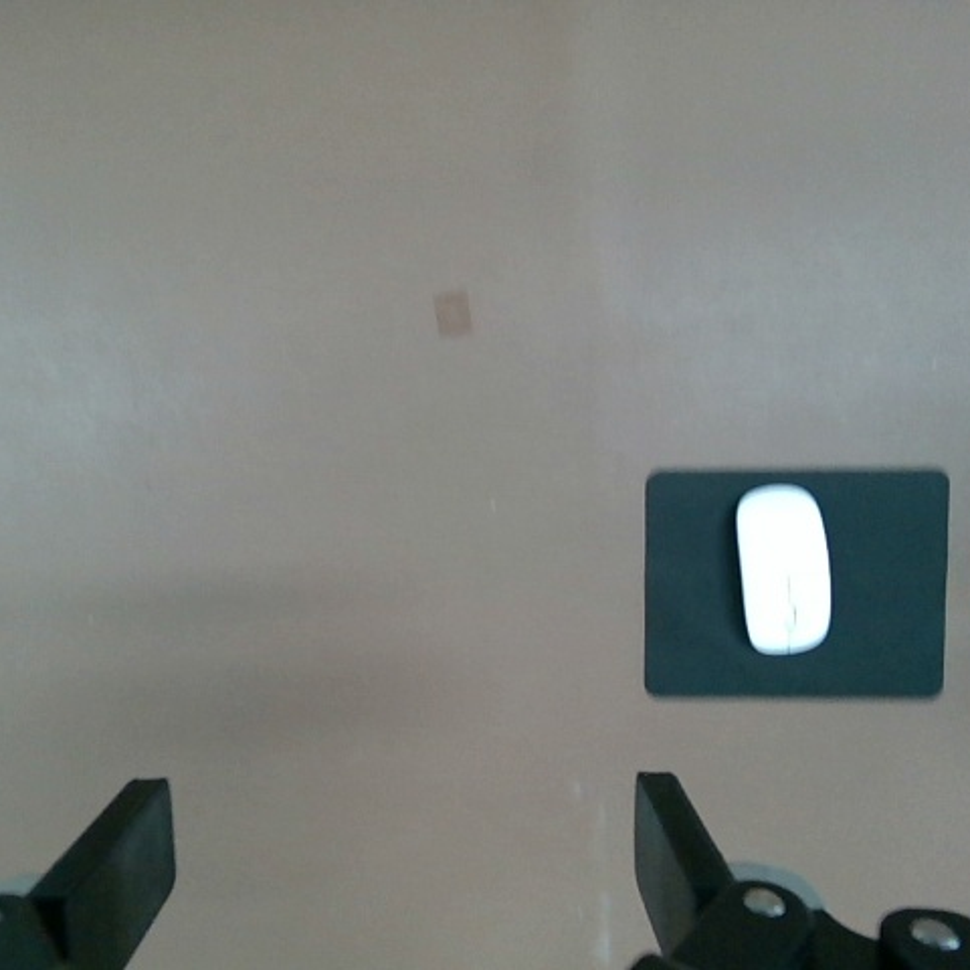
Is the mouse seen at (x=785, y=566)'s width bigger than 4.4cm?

yes

